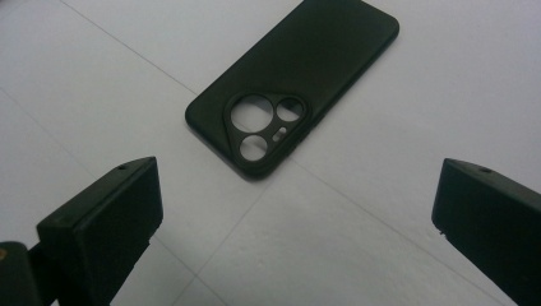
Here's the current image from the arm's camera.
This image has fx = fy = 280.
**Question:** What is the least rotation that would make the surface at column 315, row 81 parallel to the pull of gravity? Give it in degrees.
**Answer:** 88

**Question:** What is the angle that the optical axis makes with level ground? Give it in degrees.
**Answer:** 68

